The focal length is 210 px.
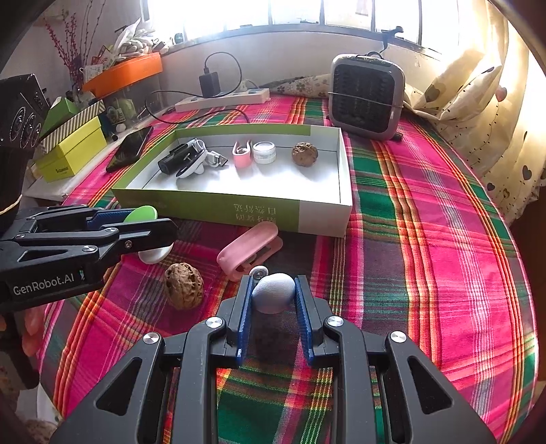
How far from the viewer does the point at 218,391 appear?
0.095 m

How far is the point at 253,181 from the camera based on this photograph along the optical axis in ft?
0.723

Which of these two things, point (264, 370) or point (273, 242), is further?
point (273, 242)

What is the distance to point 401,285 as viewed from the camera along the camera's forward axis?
13.3 cm

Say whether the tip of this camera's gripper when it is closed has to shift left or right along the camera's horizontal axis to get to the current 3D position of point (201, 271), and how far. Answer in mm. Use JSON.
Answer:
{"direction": "left", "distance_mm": 55}

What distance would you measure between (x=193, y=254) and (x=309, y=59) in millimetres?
566

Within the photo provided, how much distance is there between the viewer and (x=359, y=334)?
0.225ft

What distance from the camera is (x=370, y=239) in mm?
162

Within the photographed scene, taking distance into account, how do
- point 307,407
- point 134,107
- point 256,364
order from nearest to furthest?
1. point 307,407
2. point 256,364
3. point 134,107

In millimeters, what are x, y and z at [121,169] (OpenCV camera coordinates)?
(-263, -104, 289)

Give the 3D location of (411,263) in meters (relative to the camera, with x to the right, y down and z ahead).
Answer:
(0.114, 0.028, 0.143)

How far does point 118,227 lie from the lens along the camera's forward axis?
0.324 ft

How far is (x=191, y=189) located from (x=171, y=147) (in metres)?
0.112

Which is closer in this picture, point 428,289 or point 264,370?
point 264,370

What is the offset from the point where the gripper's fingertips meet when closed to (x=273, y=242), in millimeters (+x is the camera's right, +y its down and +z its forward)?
(0, -27, 24)

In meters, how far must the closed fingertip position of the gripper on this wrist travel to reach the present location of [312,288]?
0.030

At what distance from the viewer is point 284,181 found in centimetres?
21.6

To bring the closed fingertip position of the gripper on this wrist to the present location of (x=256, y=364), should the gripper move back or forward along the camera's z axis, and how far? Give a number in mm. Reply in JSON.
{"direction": "back", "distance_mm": 21}

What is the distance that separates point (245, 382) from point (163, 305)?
0.081m

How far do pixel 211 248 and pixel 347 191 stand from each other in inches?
4.64

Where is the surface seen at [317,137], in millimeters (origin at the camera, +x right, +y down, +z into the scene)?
(58, -116, 242)

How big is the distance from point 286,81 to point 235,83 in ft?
0.512

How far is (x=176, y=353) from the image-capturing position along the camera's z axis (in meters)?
0.063

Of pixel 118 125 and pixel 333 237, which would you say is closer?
pixel 333 237

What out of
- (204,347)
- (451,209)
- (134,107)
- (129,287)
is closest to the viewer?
(204,347)

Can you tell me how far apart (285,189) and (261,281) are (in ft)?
0.402

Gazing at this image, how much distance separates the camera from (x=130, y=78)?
366 mm
